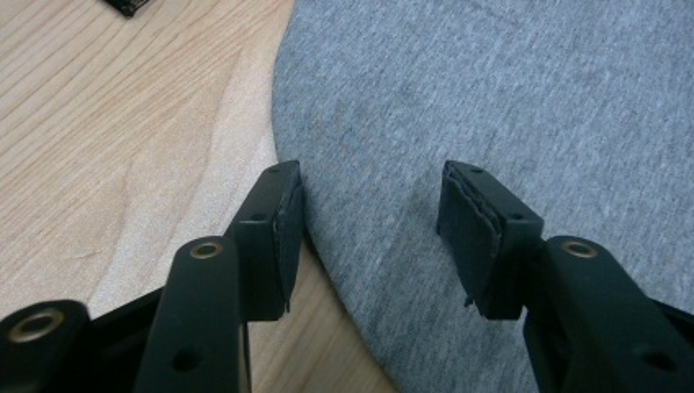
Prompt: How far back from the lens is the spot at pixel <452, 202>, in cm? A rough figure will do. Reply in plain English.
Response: The estimated depth of the spot at pixel <452, 202> from the camera is 9 centimeters.

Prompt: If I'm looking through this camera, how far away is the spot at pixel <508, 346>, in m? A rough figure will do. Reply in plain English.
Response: Relative to the camera, the spot at pixel <508, 346> sits at a depth of 0.09 meters.

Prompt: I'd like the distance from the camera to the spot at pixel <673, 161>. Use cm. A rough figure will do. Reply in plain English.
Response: Looking through the camera, the spot at pixel <673, 161> is about 11 centimeters away.

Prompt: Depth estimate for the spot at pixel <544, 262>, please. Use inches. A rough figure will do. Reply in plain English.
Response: Seen from the camera, the spot at pixel <544, 262> lies at a depth of 3 inches.

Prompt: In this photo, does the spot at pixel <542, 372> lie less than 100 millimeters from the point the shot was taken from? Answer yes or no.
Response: yes

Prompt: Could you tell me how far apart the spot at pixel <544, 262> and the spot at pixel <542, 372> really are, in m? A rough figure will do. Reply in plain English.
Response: Measured in 3D, the distance from the spot at pixel <544, 262> to the spot at pixel <542, 372> is 0.02 meters.

